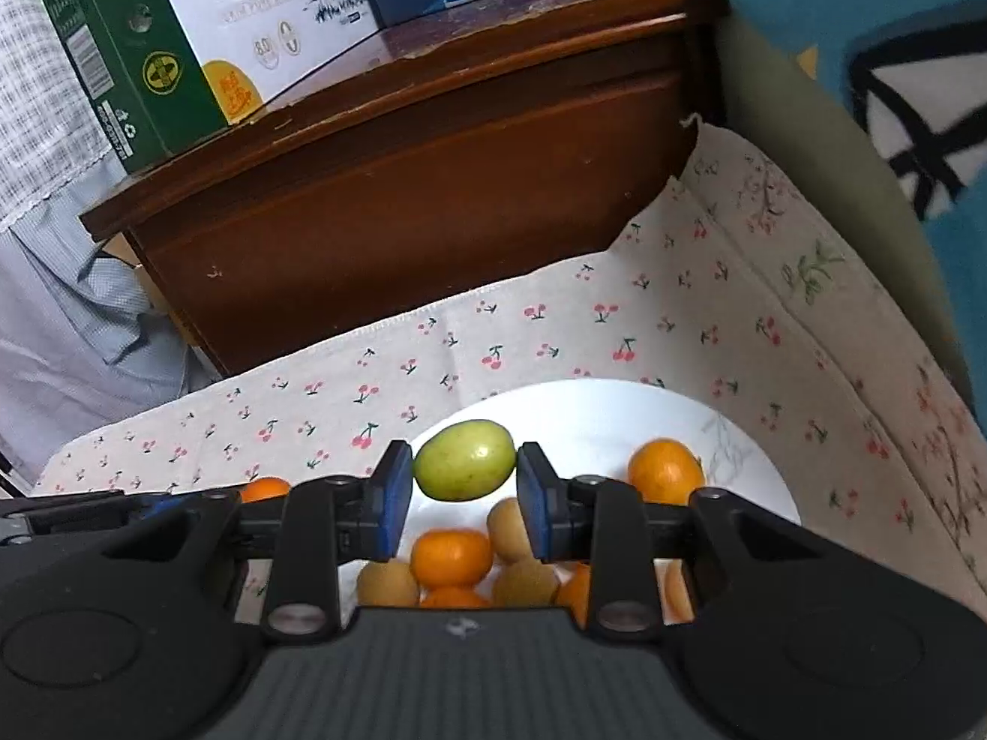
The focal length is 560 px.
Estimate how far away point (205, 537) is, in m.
0.073
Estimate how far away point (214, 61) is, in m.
0.311
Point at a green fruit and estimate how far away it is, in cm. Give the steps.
Pixel: (464, 470)
Endpoints: (451, 425), (478, 498)
Span in pixels = √((478 - 451)² + (498 - 425)²) = 78 px
True span ≈ 2.1 cm
Depth = focal length · true span / span in pixels = 560 · 2.1 / 78 = 15.1 cm
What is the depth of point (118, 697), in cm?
3.8
